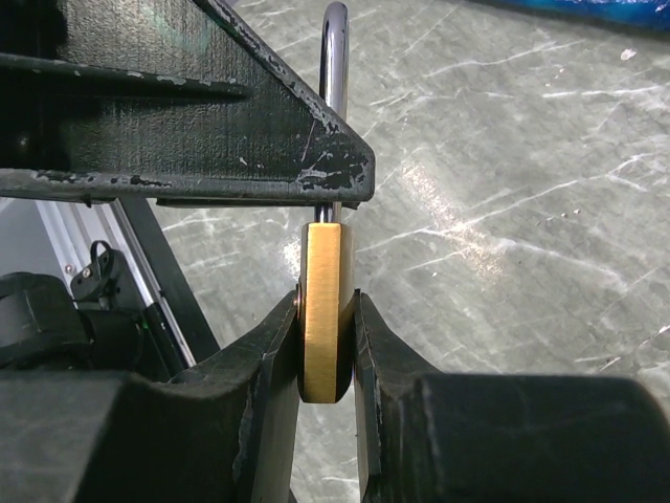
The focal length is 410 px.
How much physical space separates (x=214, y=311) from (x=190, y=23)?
34.0 centimetres

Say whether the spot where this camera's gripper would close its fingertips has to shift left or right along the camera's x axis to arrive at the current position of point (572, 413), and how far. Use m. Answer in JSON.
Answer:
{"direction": "right", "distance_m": 0.023}

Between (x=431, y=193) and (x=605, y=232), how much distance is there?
0.14 metres

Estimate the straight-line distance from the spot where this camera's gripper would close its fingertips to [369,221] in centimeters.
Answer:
22.5

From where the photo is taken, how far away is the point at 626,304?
0.30 metres

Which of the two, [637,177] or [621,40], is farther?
[621,40]

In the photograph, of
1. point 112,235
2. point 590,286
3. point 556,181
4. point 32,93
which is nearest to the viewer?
point 32,93

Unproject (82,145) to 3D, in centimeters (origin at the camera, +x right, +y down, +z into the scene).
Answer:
(-5.6, -2.2, 8.8)

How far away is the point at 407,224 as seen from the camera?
357mm

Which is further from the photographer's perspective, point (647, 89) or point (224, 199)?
point (647, 89)

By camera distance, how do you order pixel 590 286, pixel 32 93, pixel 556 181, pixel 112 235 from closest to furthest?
1. pixel 32 93
2. pixel 590 286
3. pixel 556 181
4. pixel 112 235

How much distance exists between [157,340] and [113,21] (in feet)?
1.23

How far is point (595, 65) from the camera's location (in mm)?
332

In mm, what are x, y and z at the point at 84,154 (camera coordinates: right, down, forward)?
(-56, -20, 88)

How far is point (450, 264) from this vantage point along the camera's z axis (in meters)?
0.34

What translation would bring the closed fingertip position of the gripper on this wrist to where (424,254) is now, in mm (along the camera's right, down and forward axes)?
(75, -14, 198)

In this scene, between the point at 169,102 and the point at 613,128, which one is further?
the point at 613,128

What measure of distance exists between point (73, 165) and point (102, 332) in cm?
33.2

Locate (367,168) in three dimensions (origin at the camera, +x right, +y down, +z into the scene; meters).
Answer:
(0.006, -0.020, 0.101)

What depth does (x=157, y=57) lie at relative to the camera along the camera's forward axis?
0.299 ft

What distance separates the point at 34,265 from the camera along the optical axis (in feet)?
1.60

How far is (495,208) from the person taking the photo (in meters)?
0.34

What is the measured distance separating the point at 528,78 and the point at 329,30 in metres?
0.30

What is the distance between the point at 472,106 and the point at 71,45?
0.33 m

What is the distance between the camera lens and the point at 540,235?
1.057ft

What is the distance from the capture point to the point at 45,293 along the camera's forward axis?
12.45 inches

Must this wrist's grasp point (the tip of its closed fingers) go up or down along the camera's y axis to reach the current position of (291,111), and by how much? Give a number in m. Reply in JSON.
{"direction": "up", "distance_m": 0.051}
